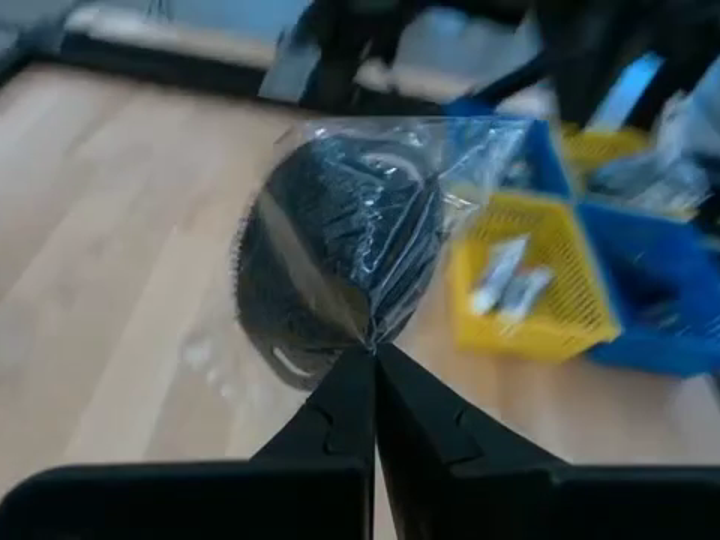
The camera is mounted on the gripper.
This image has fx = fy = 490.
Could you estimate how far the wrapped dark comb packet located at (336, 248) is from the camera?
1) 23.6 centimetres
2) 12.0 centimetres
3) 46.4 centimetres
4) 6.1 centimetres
2

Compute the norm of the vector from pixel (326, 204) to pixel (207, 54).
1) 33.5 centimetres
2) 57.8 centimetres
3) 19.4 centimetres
2

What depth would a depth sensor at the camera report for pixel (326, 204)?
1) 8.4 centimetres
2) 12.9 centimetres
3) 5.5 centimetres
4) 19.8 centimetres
2

